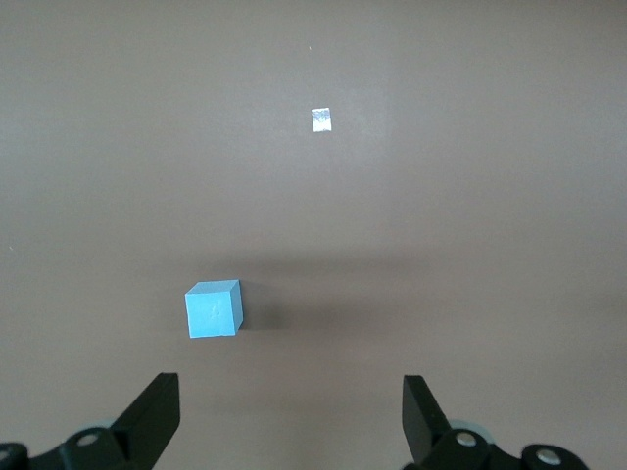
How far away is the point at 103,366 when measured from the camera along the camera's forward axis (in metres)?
0.580

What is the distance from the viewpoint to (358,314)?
0.565 metres

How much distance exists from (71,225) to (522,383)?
71.7 centimetres

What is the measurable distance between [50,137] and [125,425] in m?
0.544

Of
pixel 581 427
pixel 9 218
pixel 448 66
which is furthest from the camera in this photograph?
pixel 581 427

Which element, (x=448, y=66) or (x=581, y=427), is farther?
(x=581, y=427)

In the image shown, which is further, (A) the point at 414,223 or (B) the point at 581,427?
(B) the point at 581,427

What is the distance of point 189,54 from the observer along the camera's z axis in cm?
49.7

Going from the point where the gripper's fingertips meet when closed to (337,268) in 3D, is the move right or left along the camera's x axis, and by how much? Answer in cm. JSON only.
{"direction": "right", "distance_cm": 4.1}

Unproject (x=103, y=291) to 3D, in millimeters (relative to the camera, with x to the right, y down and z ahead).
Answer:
(-316, 77, 558)

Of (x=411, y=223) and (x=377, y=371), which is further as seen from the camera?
(x=377, y=371)

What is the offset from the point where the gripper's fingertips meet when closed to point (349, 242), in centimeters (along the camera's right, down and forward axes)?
(5.7, -5.8, 38.0)

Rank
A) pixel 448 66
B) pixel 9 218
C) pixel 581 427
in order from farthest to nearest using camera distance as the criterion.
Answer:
1. pixel 581 427
2. pixel 9 218
3. pixel 448 66

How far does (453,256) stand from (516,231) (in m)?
0.097

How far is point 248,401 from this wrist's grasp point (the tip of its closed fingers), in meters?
0.479

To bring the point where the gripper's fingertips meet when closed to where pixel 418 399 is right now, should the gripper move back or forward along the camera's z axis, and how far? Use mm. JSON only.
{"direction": "back", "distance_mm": 36}

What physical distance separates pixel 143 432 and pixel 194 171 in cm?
45.0

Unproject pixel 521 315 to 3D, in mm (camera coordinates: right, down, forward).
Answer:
(307, 115, 565)

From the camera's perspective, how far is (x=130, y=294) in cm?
55.9

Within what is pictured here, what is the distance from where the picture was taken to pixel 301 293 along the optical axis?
1.835ft

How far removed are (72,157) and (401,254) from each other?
0.481m

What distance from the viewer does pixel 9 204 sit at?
534 millimetres

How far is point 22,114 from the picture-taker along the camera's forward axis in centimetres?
51.2

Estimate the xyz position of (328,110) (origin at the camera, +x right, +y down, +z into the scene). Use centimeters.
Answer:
(1.6, -17.4, 51.0)

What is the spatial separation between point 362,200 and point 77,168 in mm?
400

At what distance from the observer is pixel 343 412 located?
0.595 metres

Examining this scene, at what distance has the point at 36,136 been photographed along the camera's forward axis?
0.517 metres
